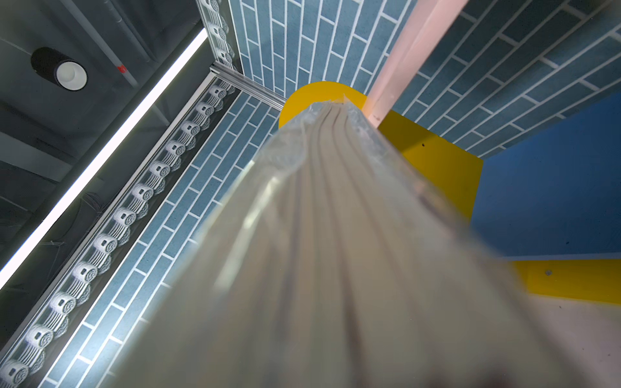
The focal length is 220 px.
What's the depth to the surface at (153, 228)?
632 millimetres
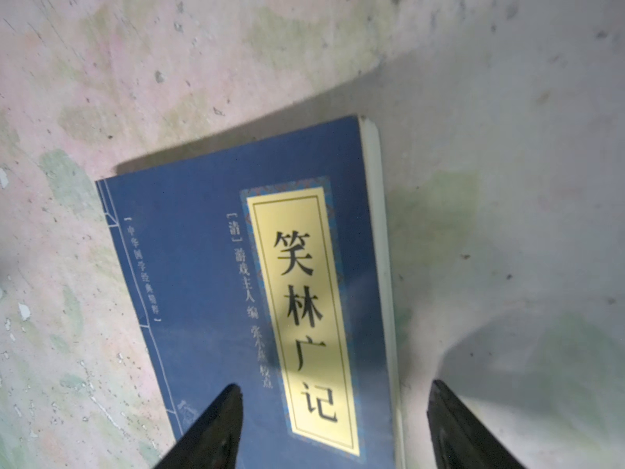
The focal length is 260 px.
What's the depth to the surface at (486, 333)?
84 millimetres
